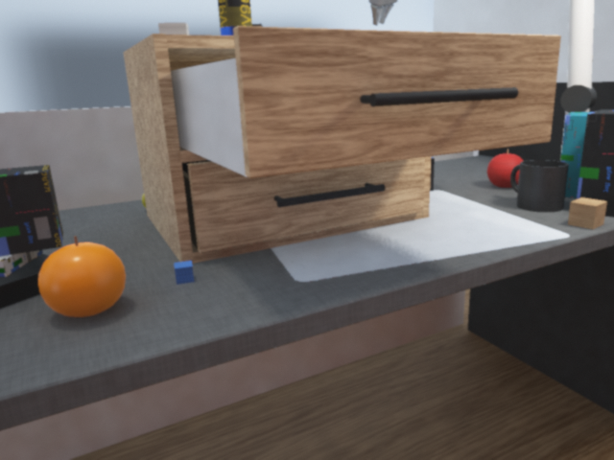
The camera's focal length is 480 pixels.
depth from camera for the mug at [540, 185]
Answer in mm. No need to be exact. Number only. 800
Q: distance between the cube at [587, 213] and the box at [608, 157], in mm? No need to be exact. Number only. 117
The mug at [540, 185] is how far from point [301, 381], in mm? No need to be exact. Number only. 906
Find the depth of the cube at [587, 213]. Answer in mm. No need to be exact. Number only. 707
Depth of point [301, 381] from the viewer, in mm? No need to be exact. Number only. 1408
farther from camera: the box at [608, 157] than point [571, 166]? no
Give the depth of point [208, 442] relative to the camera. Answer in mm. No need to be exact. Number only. 1191
